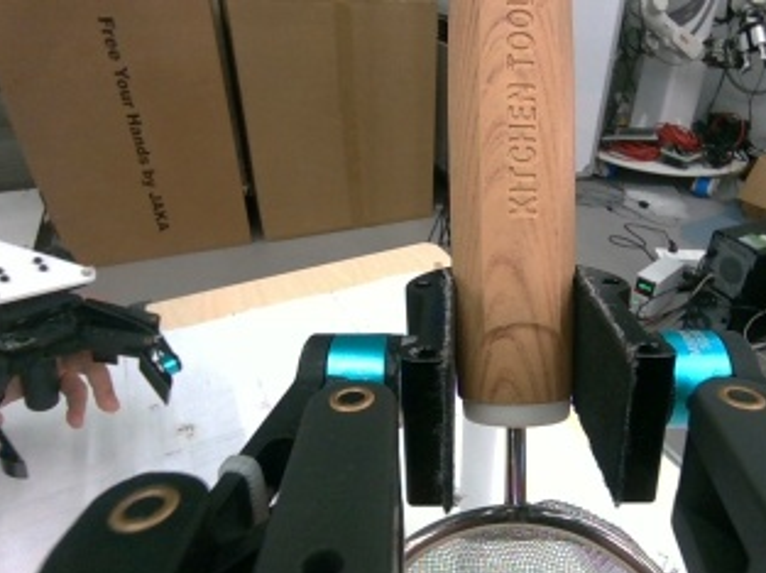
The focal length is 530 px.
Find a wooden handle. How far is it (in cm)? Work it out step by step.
Position in the image: (510, 82)
Edge pixels: (451, 213), (573, 213)
Size in pixels = 573 - 451 = 122 px
True size ~ 2.2 cm
Depth = focal length * true size / size in pixels = 530 * 2.2 / 122 = 9.6 cm
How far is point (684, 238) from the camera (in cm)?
235.0
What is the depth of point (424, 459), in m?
0.079
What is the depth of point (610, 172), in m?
2.993
